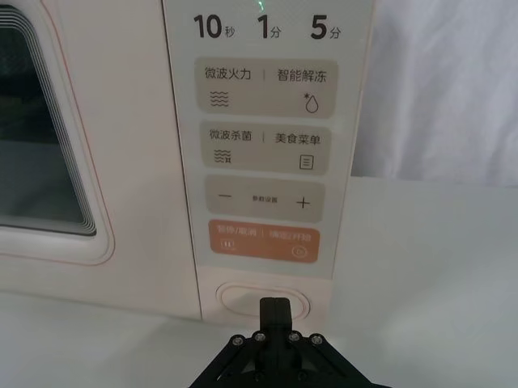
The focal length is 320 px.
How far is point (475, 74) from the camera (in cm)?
41.5
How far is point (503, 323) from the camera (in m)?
0.231
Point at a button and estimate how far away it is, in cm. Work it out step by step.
Location: (232, 196)
Endpoints: (205, 193), (322, 203)
Span in pixels = √((322 - 205)² + (203 - 193)²) = 117 px
Physical span ≈ 5.8 cm
Distance from the camera = focal length · physical span / span in pixels = 320 · 5.8 / 117 = 15.9 cm
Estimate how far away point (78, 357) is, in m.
0.206
